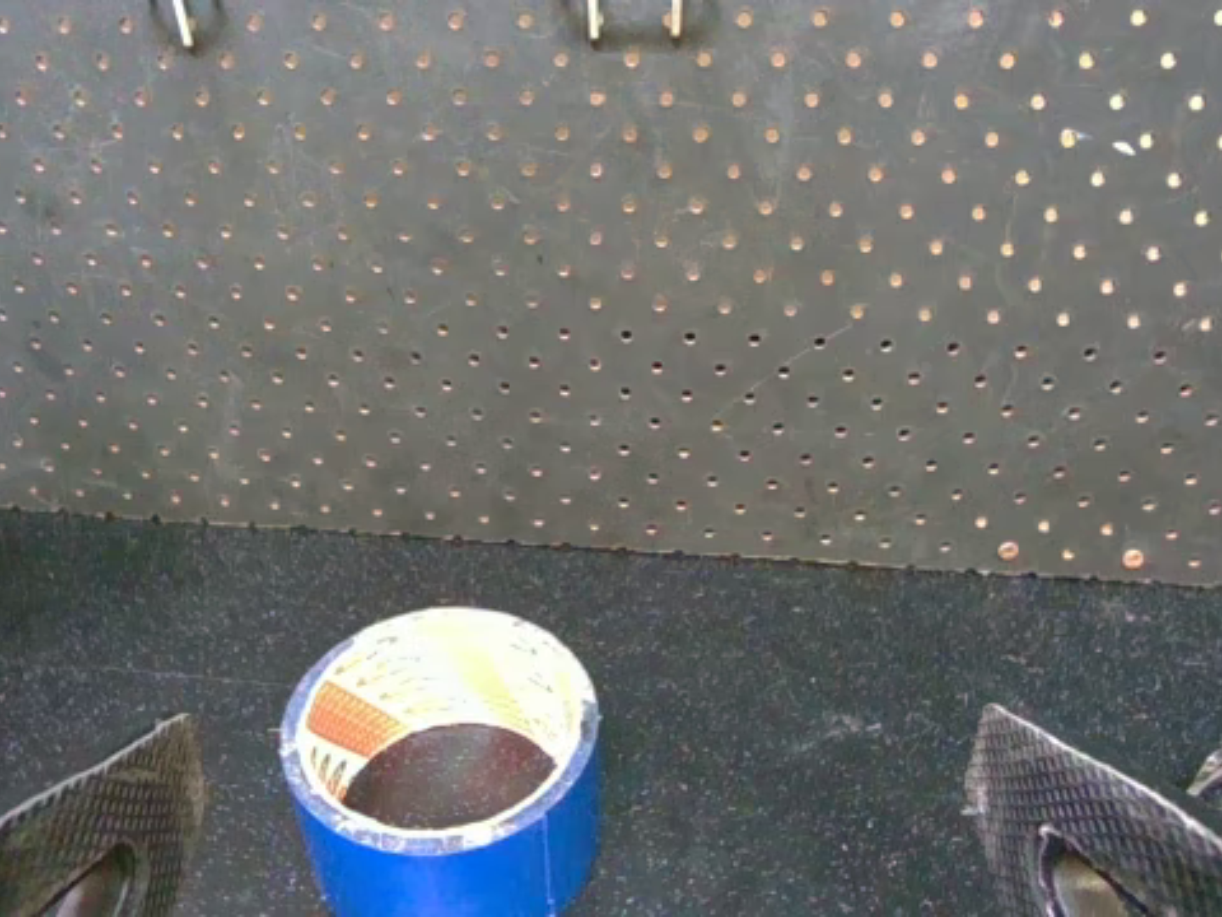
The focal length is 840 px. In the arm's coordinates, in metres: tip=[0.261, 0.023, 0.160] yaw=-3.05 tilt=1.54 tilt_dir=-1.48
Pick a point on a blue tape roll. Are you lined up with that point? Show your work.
Blue tape roll: at (444, 760)
Spot straight below the gripper: below the picture
Gap right in the picture ≈ -0.053 m
Gap up in the picture ≈ 0.124 m
Picture right, in the arm's axes = (cos(yaw), sin(yaw)) = (cos(-3.05), sin(-3.05)) = (-0.996, -0.091)
Picture up, in the arm's axes = (-sin(yaw), cos(yaw)) = (0.091, -0.996)
Move = gap right × picture right + gap up × picture up = -0.053 × (-0.996, -0.091) + 0.124 × (0.091, -0.996) = (0.064, -0.119) m
New position = tip + move = (0.261, 0.023) + (0.064, -0.119) = (0.325, -0.096) m
Distance to move = √(0.064² + (-0.119)²) = 0.135 m
Lined up (within 0.02 m)? 0.135 ≥ 0.02, so no
